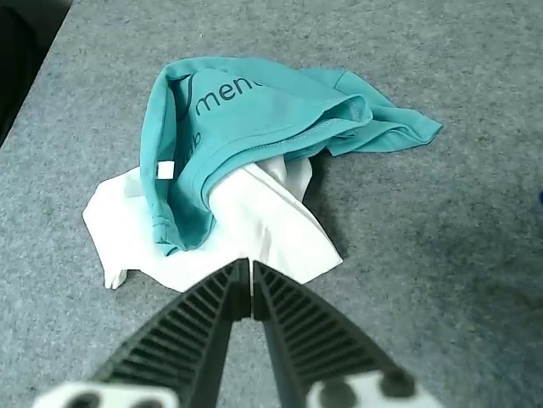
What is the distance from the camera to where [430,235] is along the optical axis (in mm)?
305

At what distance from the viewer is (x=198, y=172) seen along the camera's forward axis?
270mm

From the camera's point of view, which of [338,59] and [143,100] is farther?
[143,100]

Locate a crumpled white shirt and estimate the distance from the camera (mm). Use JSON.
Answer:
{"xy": [255, 230], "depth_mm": 280}

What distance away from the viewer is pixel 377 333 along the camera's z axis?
290 mm

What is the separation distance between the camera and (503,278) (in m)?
0.284

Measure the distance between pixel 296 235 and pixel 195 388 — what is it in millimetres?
213

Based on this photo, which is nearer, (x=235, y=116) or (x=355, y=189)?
(x=235, y=116)

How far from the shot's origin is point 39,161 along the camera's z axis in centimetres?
42.0

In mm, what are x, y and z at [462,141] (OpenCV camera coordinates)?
(163, -53, 324)

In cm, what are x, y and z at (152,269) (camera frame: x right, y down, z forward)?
(-9.8, 5.4, 31.9)

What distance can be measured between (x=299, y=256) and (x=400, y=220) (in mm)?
90

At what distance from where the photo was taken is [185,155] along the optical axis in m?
0.333

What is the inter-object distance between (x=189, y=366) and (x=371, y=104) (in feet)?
1.007

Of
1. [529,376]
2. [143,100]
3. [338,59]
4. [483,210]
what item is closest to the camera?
[529,376]

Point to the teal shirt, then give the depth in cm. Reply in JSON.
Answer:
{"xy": [255, 119], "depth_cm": 28.1}

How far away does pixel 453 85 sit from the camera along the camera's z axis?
1.123 ft

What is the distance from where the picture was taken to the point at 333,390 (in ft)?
0.252

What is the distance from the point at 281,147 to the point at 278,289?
0.537ft
